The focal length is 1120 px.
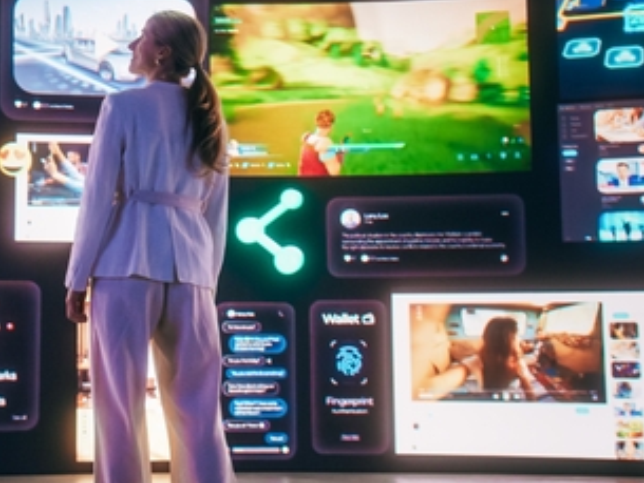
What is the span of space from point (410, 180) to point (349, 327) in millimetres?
804

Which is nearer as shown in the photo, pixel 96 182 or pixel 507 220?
pixel 96 182

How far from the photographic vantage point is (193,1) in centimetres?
569

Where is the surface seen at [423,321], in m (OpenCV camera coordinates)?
(0.49, 0.39, 5.71)

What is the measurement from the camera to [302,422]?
18.7ft

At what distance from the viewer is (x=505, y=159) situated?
5.64 meters

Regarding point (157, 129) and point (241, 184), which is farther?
point (241, 184)

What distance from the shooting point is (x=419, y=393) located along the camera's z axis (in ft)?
18.7

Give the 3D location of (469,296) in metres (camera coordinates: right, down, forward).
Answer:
(0.71, 0.27, 5.71)

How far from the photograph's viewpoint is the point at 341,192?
573 centimetres

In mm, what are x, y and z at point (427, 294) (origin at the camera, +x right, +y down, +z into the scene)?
(510, 258, 5727)

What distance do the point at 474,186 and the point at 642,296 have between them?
95cm

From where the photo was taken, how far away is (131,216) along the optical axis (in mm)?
3037

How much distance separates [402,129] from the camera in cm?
567

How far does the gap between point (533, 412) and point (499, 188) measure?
3.61 feet

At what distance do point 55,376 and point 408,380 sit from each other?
1.75 meters

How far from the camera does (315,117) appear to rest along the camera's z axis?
224 inches

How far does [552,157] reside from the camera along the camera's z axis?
571 centimetres

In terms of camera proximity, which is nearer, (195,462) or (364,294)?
(195,462)

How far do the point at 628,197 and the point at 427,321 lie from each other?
1.13m

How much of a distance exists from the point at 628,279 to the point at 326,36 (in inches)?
74.8
